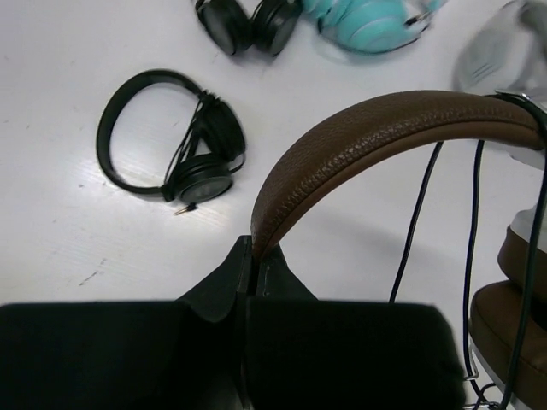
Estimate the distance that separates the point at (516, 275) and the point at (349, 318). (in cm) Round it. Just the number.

18

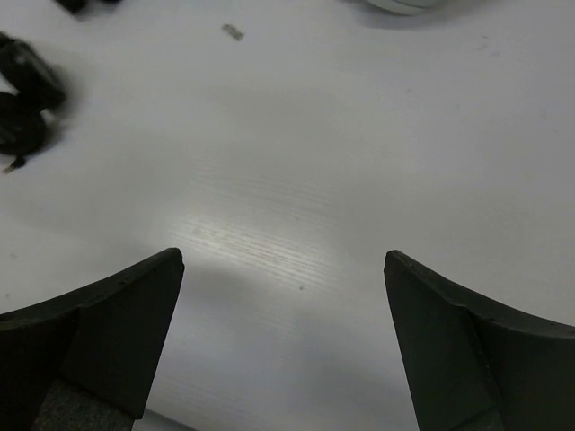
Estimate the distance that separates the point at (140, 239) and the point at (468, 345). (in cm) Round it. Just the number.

33

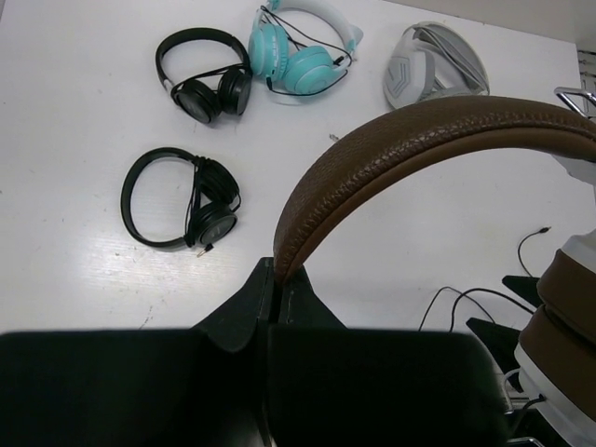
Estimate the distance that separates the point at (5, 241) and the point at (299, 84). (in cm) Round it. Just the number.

48

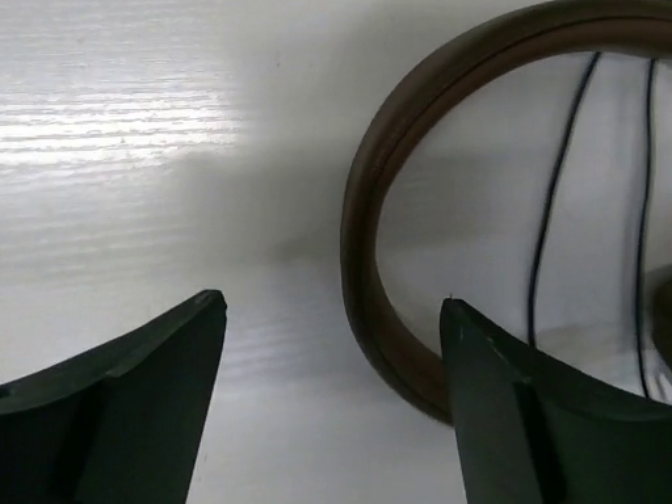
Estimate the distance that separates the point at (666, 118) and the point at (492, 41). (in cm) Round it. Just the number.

10

